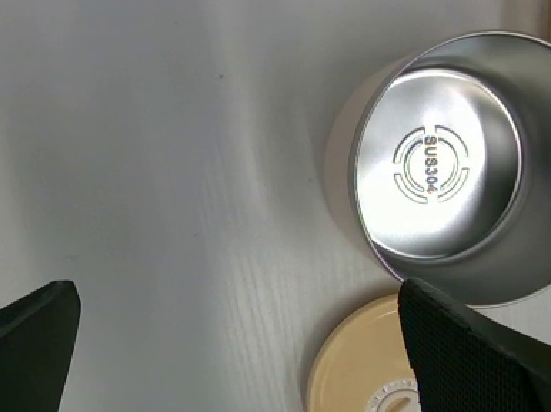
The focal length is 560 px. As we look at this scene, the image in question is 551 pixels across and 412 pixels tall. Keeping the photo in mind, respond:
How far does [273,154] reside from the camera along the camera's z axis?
0.283m

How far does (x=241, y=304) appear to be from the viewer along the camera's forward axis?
290 millimetres

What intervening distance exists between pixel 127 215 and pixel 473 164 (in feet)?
0.581

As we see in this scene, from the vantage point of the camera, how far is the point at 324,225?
0.956 ft

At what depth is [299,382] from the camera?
11.80 inches

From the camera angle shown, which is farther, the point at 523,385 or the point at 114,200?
the point at 114,200

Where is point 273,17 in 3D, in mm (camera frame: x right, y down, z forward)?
(-2, -92, 275)

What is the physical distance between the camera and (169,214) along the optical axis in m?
0.280

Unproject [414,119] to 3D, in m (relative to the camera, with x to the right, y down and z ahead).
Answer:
(0.069, -0.043, 0.285)

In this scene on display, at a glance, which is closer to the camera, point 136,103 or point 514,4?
point 136,103

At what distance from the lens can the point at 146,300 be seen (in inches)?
11.15

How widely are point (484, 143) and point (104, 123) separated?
19.1 cm

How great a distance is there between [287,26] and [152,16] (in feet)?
0.217

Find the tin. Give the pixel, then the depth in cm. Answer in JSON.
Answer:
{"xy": [480, 164], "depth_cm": 29.2}

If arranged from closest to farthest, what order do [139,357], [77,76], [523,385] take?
[523,385], [77,76], [139,357]

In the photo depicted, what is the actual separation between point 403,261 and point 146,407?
0.509 feet

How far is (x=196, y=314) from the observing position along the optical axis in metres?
0.288

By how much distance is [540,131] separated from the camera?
27.7cm
